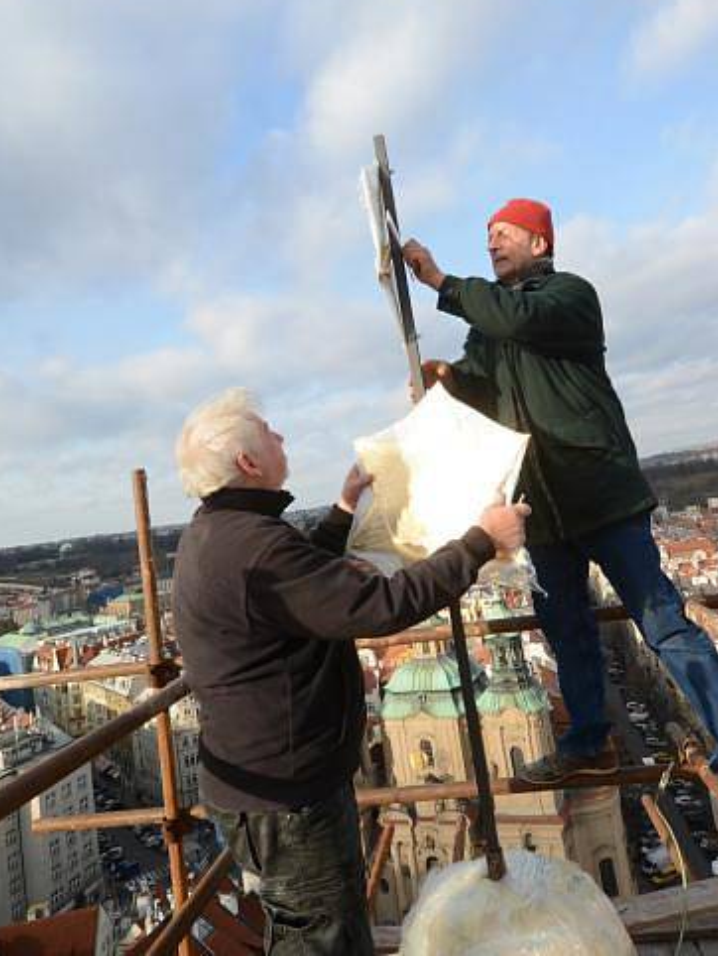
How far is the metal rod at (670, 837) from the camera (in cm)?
349.0
